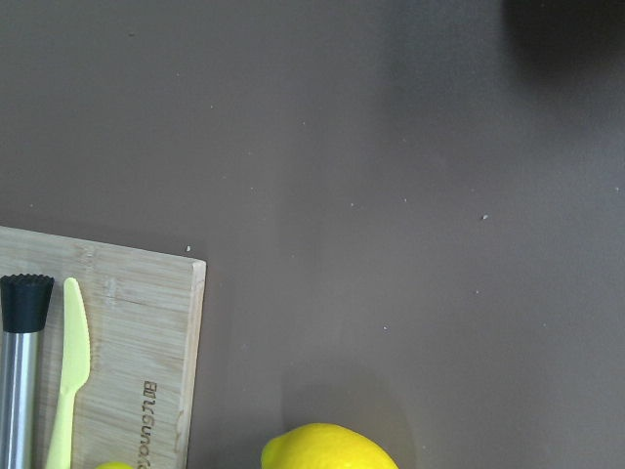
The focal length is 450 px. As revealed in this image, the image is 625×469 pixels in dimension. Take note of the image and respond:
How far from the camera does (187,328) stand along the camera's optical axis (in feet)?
0.976

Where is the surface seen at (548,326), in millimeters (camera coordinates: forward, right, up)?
(253, 131, -53)

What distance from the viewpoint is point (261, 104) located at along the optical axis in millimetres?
298

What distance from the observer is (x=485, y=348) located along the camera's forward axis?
0.262m

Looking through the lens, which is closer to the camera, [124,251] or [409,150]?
[409,150]

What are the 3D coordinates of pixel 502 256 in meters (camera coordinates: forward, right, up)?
(0.258, 0.108, -0.013)

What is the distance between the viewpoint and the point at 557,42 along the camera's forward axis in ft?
0.814

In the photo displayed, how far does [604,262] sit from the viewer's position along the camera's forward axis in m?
0.244

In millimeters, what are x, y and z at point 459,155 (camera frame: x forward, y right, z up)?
(264, 85, 45)

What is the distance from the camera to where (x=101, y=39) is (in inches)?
13.10

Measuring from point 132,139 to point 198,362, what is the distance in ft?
0.547

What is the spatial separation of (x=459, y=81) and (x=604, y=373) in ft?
0.595

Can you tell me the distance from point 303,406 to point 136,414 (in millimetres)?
116

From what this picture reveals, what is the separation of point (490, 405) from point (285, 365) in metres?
0.127

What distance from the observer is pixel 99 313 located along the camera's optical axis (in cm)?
31.5

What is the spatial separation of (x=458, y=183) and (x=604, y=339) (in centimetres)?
11.5

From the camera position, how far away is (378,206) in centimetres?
27.7

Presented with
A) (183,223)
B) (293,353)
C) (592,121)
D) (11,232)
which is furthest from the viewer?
(11,232)

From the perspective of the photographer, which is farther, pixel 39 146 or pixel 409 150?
pixel 39 146

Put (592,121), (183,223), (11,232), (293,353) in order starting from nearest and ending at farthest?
1. (592,121)
2. (293,353)
3. (183,223)
4. (11,232)

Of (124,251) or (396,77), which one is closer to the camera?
(396,77)

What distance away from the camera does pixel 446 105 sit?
0.265 meters

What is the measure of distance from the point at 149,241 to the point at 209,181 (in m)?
0.063
